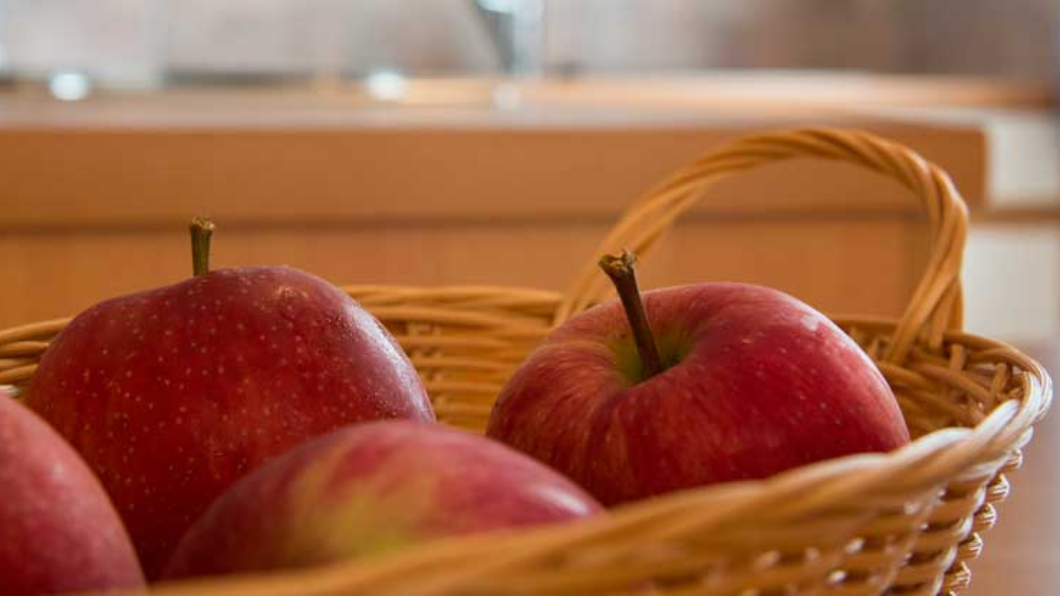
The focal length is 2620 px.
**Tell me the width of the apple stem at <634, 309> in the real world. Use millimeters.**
4mm.

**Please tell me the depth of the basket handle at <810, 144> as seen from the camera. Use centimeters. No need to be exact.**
64cm.

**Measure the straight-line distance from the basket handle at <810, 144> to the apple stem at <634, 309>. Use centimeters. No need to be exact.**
10cm.

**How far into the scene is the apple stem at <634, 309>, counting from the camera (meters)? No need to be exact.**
0.56m.

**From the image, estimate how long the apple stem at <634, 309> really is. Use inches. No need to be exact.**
1in.

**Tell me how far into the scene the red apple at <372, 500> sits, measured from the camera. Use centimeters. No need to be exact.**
46cm.

